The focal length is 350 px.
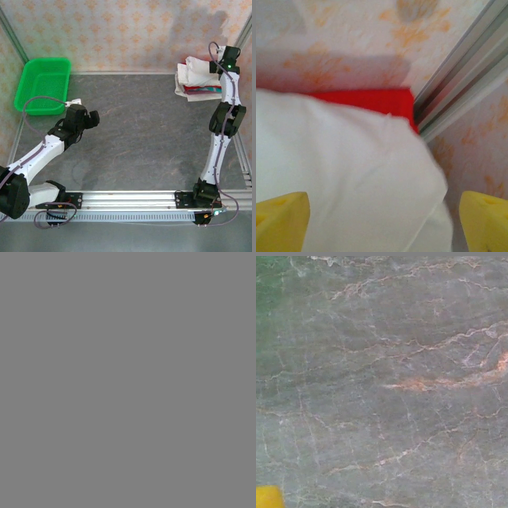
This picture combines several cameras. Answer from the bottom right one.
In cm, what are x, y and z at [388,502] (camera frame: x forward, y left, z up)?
(22.7, -0.5, -7.7)

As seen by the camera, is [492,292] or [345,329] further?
[492,292]

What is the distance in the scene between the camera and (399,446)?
240mm

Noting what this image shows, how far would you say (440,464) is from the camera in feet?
0.782

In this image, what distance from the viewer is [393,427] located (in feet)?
0.802

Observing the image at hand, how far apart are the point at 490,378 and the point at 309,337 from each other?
140 mm

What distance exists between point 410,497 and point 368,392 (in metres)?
0.077

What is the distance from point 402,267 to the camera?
29.3 cm

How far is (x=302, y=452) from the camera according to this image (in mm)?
233

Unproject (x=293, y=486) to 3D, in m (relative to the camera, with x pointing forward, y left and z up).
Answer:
(0.226, 0.053, -0.064)

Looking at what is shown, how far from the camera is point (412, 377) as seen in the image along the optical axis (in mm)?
259

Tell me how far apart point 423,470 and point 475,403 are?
6.4cm

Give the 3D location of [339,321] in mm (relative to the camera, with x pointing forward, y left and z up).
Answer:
(269, 31, 46)

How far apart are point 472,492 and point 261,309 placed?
19.9 centimetres

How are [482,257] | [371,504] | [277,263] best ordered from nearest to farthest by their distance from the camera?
1. [371,504]
2. [277,263]
3. [482,257]

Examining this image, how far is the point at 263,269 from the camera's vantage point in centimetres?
27.8

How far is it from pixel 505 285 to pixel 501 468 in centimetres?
16.2

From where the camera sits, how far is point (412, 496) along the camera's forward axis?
0.230 metres

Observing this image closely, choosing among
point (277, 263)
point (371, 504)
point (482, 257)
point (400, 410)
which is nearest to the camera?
point (371, 504)

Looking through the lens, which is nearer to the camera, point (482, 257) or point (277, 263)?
point (277, 263)

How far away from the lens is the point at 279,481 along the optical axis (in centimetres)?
22.6

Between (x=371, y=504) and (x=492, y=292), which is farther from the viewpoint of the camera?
(x=492, y=292)

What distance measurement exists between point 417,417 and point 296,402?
83 millimetres
